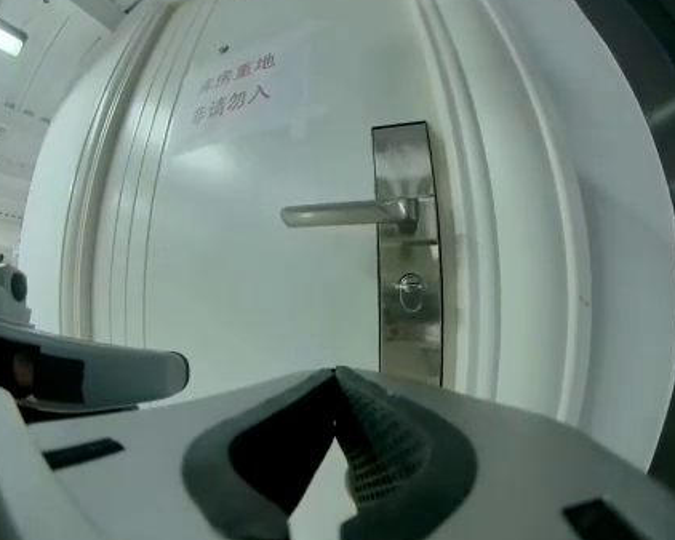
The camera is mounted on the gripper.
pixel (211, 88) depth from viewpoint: 0.37 metres
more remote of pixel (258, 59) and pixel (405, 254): pixel (258, 59)
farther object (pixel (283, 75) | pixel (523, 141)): pixel (283, 75)
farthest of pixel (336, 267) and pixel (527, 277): pixel (336, 267)
